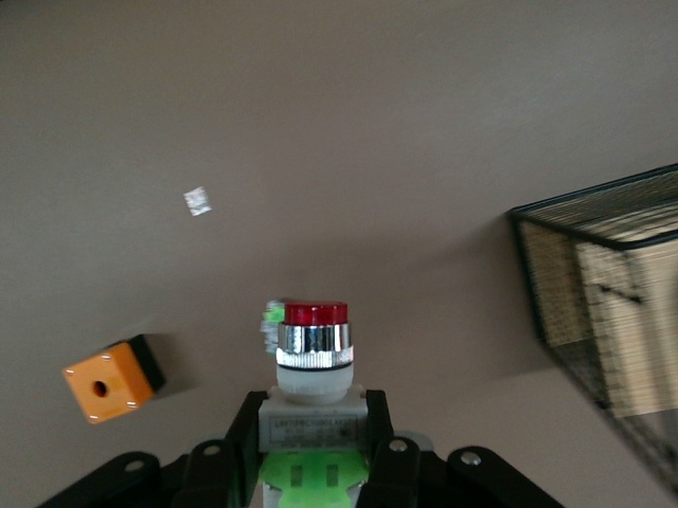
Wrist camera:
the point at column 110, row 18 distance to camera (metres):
0.466
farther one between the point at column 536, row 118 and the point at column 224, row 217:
point at column 224, row 217
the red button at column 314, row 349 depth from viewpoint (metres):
0.146
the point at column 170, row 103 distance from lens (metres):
0.475
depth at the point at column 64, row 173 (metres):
0.511
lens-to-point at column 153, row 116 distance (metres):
0.481
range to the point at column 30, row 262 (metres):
0.543
